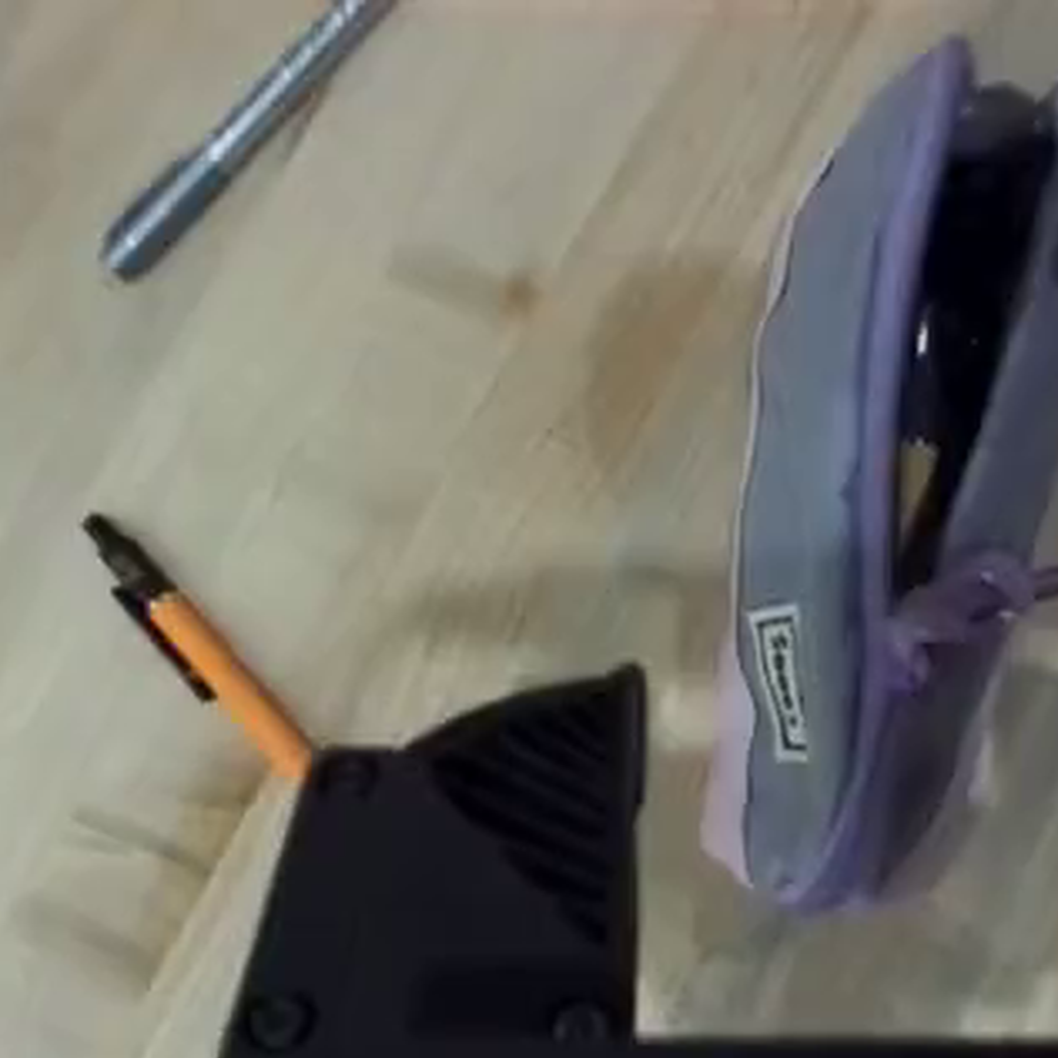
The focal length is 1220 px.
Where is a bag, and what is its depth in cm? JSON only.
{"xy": [878, 574], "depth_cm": 26.6}
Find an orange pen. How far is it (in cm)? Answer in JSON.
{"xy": [192, 637], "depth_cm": 36.0}
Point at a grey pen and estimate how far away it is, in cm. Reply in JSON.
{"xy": [242, 135], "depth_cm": 37.1}
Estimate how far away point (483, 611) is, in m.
0.37
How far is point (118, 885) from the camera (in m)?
0.36
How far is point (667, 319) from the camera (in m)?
0.37
